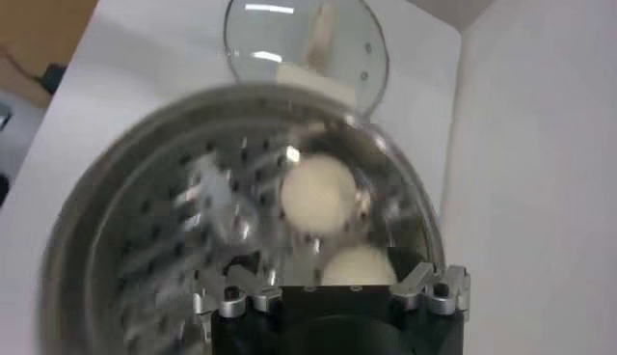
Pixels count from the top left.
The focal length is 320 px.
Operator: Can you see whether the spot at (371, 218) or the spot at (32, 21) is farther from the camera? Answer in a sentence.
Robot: Depth comparison of the spot at (371, 218) and the spot at (32, 21): the farther is the spot at (32, 21).
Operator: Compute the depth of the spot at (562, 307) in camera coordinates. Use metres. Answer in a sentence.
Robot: The picture puts the spot at (562, 307) at a depth of 0.350 metres.
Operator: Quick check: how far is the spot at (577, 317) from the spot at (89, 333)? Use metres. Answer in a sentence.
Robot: The straight-line distance between the spot at (577, 317) and the spot at (89, 333) is 0.462 metres.
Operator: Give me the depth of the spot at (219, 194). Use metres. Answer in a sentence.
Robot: The spot at (219, 194) is at a depth of 0.298 metres.
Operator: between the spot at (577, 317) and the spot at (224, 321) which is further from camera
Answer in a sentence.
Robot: Of the spot at (577, 317) and the spot at (224, 321), the one sitting further away is the spot at (577, 317).
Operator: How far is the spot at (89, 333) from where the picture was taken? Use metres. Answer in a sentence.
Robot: From the viewpoint of this photo, the spot at (89, 333) is 0.236 metres away.
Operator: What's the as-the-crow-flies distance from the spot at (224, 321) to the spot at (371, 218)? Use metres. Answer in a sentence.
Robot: The spot at (224, 321) and the spot at (371, 218) are 0.225 metres apart.
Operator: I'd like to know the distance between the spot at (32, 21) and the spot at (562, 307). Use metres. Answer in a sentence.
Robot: The distance separating the spot at (32, 21) and the spot at (562, 307) is roughly 1.632 metres.
